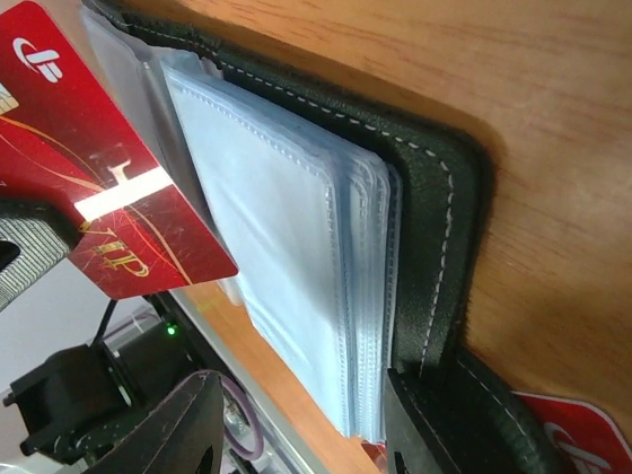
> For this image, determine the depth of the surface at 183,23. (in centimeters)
9.5 cm
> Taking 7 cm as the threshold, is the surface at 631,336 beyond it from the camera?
no
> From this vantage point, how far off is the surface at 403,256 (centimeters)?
7.0 cm
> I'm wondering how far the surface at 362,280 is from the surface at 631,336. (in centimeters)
3.7 cm
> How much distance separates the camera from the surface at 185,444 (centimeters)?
7.1 cm
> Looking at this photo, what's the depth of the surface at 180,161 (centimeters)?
12.2 cm
